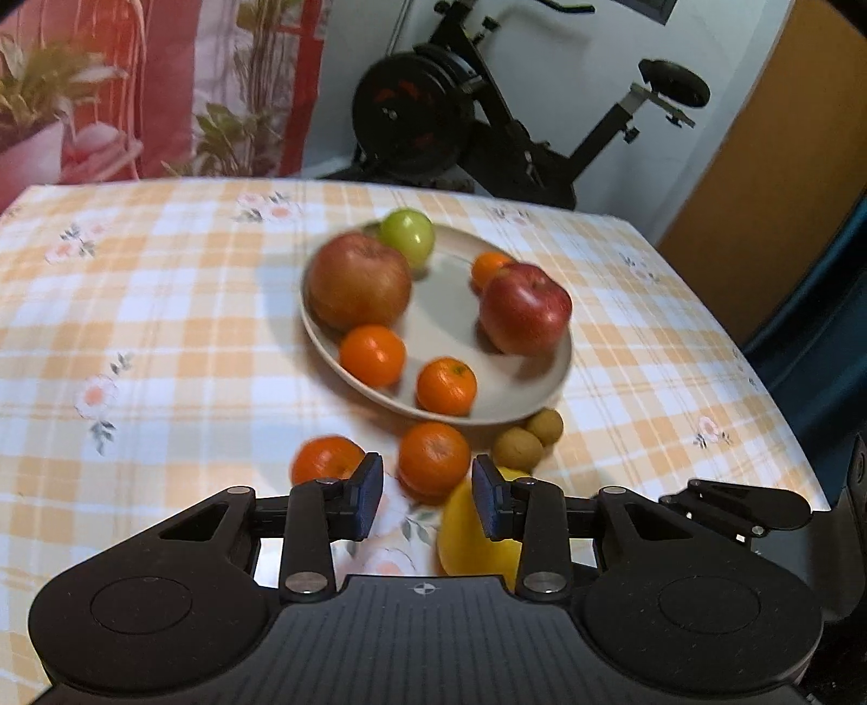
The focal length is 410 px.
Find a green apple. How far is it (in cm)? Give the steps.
Location: (407, 231)
Opposite edges: (387, 215), (431, 252)
Span in the image = √((431 - 387)² + (252 - 215)²) = 57 px
Real span ≈ 4.3 cm
Distance = focal length × real span / span in the image = 410 × 4.3 / 57 = 30.9 cm
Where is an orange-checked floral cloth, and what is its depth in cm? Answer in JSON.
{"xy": [163, 375], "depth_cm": 20.7}
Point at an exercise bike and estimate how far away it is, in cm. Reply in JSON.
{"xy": [416, 126], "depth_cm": 115.3}
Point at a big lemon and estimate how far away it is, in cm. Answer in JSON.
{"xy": [465, 551], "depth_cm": 14.8}
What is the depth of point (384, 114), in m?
1.19
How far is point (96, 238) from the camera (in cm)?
25.7
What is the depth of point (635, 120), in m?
1.03
